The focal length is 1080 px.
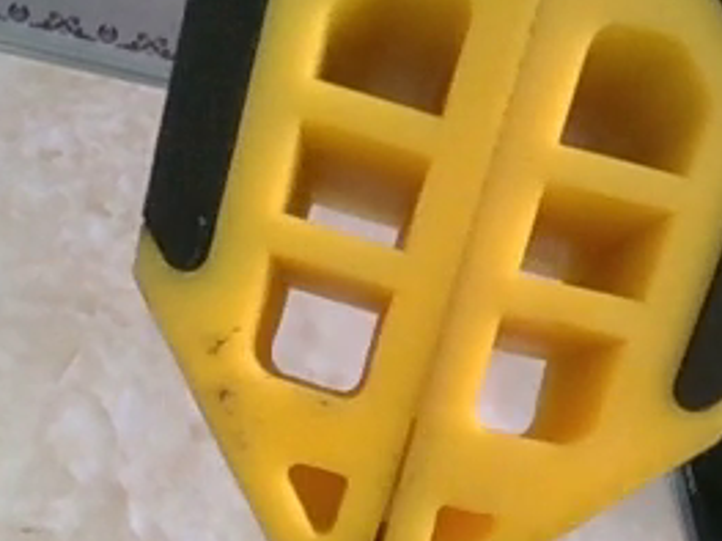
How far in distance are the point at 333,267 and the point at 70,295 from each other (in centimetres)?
49.0

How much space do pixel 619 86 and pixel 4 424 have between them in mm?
453

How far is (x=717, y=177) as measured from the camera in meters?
0.08

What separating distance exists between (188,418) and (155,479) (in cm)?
3.7

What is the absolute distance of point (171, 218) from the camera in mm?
87

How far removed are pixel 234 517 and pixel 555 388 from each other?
1.370 ft

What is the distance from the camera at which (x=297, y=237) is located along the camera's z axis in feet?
0.29

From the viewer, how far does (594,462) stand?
0.09 metres

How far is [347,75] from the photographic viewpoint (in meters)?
0.09

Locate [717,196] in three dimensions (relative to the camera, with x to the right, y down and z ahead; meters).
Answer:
(0.028, -0.006, 0.083)

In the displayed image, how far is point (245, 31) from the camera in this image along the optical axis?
84mm

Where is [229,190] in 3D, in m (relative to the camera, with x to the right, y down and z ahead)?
(-0.010, -0.006, 0.087)

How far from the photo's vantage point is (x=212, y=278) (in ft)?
0.29

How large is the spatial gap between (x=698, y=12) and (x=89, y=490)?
1.462 feet

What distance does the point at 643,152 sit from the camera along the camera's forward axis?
0.298 feet

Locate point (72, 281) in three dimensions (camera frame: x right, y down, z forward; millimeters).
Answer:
(-145, 5, 561)

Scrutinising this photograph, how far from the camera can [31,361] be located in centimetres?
52.3
